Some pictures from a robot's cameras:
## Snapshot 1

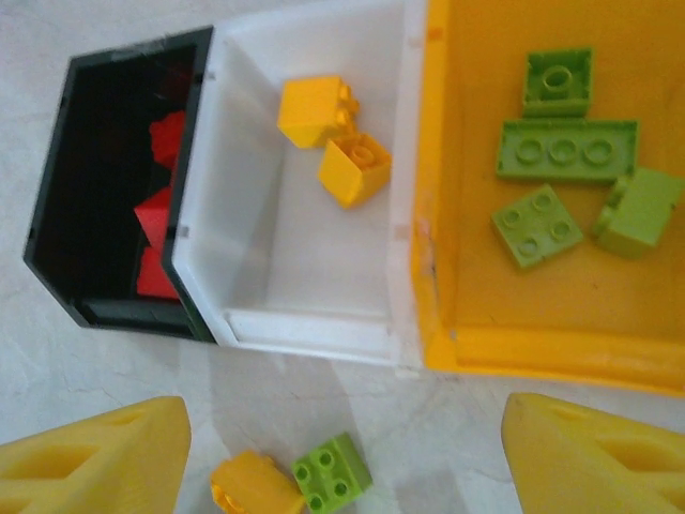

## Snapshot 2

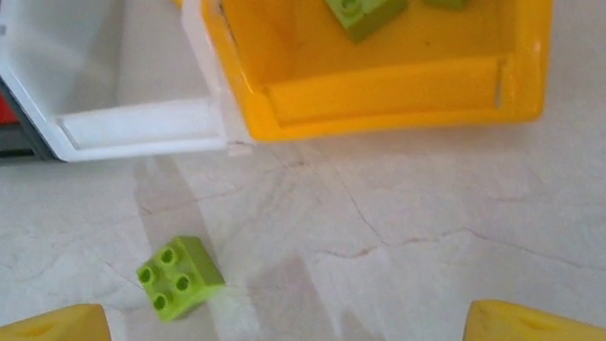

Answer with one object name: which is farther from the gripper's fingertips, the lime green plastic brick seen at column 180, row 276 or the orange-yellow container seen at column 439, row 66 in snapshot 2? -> The lime green plastic brick
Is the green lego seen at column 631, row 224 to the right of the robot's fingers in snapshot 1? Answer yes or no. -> Yes
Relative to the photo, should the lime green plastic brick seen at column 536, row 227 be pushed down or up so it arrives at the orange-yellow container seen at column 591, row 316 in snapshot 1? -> Down
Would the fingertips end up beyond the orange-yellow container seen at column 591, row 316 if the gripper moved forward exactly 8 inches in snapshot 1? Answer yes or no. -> Yes
